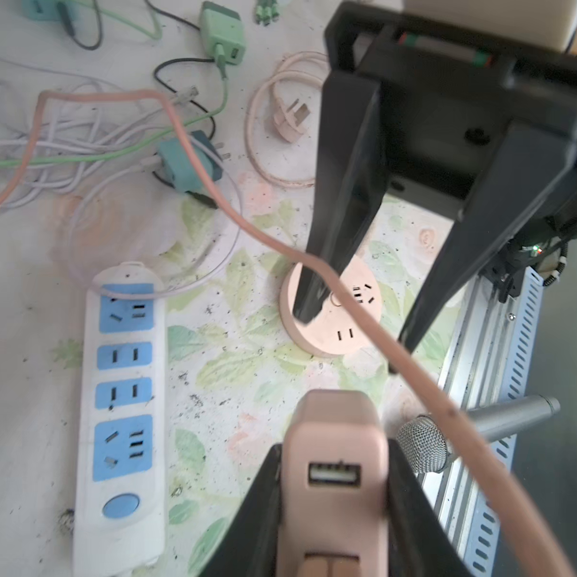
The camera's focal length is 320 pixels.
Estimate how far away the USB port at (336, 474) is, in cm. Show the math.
Physical span ≈ 1.2 cm
Edges: (308, 473), (360, 475)
Span in the image = √((360 - 308)² + (475 - 473)²) = 52 px
Distance from the camera = focal length × physical span / span in the image = 320 × 1.2 / 52 = 7.4 cm
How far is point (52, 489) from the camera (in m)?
0.221
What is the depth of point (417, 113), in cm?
11.2
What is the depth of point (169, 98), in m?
0.321
